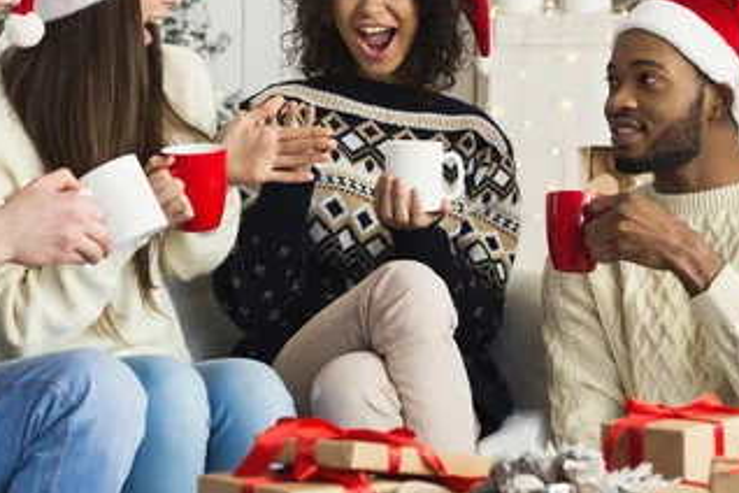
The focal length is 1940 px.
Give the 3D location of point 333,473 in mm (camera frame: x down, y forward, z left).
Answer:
(215, 1851, 34)

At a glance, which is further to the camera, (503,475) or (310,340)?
(310,340)

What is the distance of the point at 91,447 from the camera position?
2.21 metres

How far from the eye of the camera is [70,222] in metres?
2.13

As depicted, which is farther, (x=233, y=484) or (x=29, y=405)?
(x=29, y=405)

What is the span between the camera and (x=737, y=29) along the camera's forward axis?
9.09 feet

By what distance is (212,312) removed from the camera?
9.63 ft

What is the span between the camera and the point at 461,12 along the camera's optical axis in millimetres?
3170

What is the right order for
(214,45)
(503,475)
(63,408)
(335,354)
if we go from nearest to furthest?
(503,475) → (63,408) → (335,354) → (214,45)

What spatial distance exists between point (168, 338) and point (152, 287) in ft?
0.26

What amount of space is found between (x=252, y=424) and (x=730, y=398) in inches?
25.4

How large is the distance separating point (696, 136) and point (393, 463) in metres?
1.02

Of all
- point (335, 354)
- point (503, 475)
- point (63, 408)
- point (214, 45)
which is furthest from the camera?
point (214, 45)

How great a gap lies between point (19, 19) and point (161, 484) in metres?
0.67

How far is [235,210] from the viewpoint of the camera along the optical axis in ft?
9.03

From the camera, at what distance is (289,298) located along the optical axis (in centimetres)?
284

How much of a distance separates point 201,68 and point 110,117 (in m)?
0.25

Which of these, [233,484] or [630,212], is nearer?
[233,484]

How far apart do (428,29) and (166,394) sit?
0.99m

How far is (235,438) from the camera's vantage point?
96.2 inches

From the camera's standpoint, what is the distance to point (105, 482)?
223 centimetres

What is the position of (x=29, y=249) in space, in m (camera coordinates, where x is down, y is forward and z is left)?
(0.00, 2.14, 0.38)

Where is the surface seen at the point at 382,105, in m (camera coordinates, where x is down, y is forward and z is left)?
(-0.22, 3.01, -0.02)
